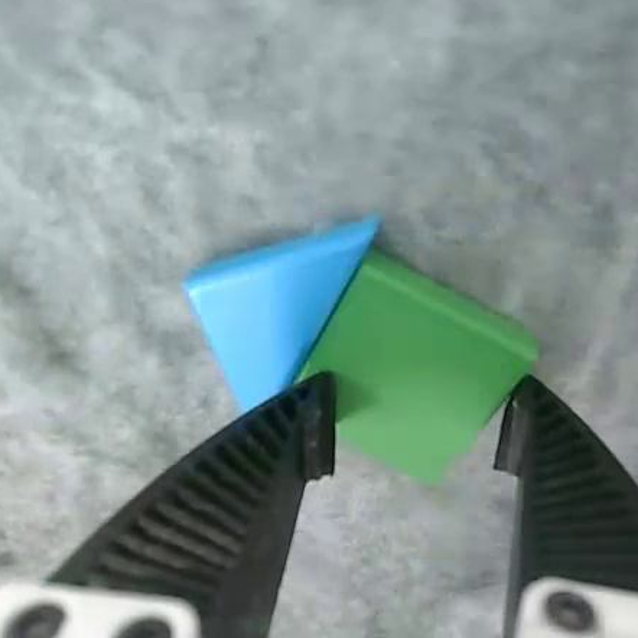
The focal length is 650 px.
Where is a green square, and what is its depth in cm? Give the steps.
Position in the image: (425, 363)
Opposite edges: (326, 327), (491, 414)
Apparent size = sqrt((491 - 326)^2 + (414 - 327)^2) = 187 px
Physical size ≈ 3.3 cm
Distance from the camera = focal length * physical size / apparent size = 650 * 3.3 / 187 = 11.5 cm
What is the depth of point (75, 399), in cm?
12.9
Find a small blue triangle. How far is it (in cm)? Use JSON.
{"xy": [264, 302], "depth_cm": 11.3}
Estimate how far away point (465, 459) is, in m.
0.135
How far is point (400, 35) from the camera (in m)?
0.102
